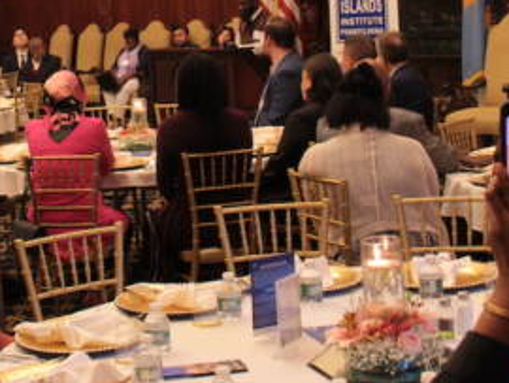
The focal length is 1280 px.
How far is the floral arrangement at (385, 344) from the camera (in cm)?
320.7
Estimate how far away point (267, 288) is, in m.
3.56
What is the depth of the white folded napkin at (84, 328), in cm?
380.9
